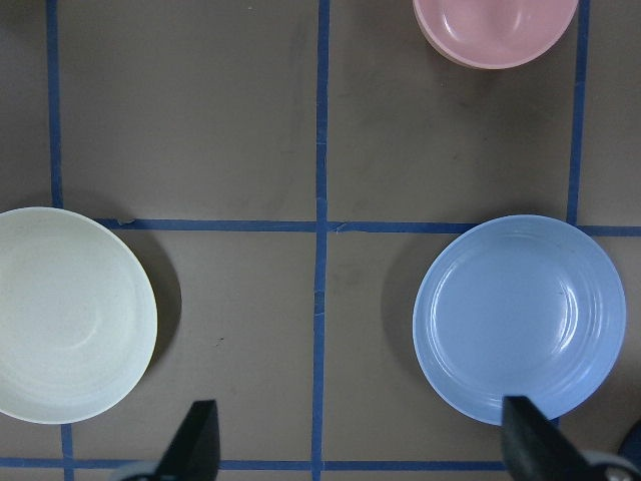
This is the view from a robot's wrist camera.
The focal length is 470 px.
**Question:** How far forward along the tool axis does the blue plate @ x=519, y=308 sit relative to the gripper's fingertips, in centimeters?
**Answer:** The along-axis distance from the fingertips to the blue plate @ x=519, y=308 works out to 29.0cm.

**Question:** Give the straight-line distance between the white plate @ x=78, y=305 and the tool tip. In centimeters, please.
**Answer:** The separation between the fingertips and the white plate @ x=78, y=305 measures 36.9cm.

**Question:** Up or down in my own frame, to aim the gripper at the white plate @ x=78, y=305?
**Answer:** For pointing at the white plate @ x=78, y=305, the required vertical shift in the gripper frame is down.

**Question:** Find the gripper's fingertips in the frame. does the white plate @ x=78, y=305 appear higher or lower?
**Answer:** The white plate @ x=78, y=305 is higher in the frame.

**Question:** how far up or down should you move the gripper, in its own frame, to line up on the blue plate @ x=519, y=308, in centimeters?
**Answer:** The gripper's vertical error to the blue plate @ x=519, y=308, expressed in its own frame, is 4.0cm down.

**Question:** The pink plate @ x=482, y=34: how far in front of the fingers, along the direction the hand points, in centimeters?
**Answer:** The pink plate @ x=482, y=34 lies ahead of the gripper tips, along the gripper axis, by 28.8cm.

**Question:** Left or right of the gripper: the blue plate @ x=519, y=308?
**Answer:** From the hand's current position, the blue plate @ x=519, y=308 is to the right.

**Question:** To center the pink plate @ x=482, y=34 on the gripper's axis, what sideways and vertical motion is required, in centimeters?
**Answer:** Aligning the claw with the pink plate @ x=482, y=34 in the gripper's frame takes 13.2cm to the right and 21.4cm up.

